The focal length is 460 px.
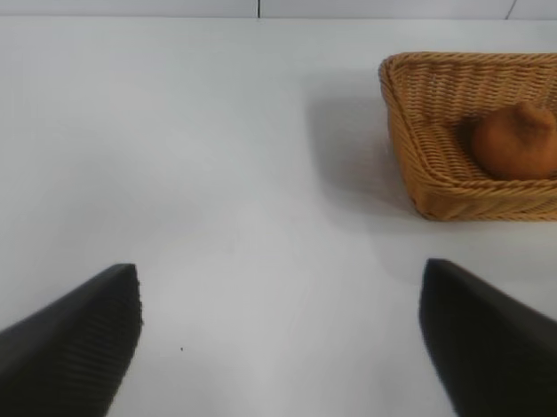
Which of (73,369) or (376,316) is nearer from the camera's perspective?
(73,369)

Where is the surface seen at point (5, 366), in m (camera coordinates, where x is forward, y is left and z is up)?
(0.071, 0.041, -0.024)

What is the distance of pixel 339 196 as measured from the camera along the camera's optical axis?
0.466 m

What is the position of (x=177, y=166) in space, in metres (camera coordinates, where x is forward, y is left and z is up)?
(0.480, 0.106, 0.044)

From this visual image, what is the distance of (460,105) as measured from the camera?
0.521 metres

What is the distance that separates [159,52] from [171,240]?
29.8 centimetres

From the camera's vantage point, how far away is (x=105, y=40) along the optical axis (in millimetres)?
609

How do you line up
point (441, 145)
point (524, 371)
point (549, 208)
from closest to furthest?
point (524, 371)
point (549, 208)
point (441, 145)

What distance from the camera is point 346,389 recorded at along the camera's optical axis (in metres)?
0.349

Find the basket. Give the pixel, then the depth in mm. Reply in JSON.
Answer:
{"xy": [431, 174], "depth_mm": 380}

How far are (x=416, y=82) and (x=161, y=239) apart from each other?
31.8cm

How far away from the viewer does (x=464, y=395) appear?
10.2 cm

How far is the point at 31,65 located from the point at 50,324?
1.912 feet

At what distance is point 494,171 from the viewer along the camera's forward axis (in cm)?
46.9

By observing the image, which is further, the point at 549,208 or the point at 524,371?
the point at 549,208

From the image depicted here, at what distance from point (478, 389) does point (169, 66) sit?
1.851 ft

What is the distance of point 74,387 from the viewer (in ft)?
0.295

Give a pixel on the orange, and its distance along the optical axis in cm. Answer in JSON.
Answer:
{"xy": [515, 143], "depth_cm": 44.9}

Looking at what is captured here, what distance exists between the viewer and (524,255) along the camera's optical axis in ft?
1.415
